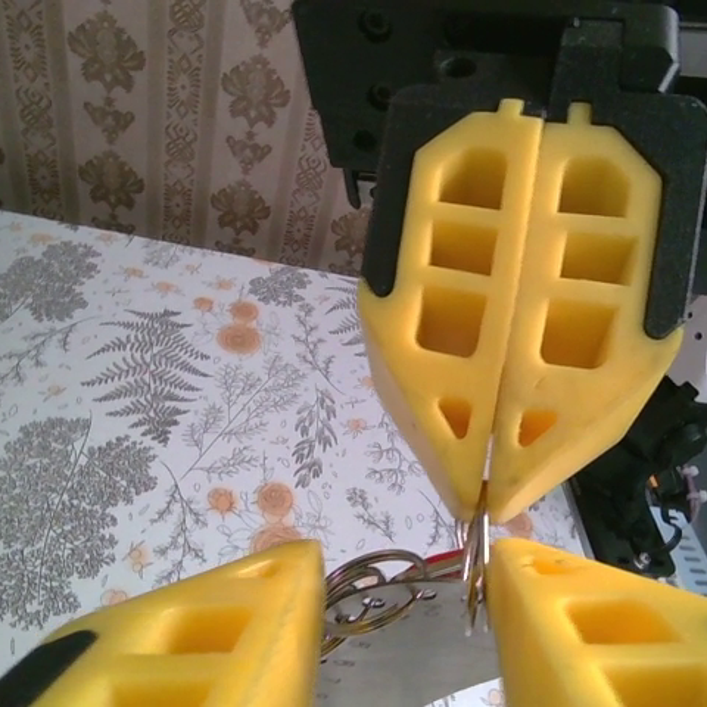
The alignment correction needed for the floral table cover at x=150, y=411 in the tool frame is 20 cm left and 17 cm down.
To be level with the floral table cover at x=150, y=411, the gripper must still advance 32 cm.
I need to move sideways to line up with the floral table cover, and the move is 20 cm left.
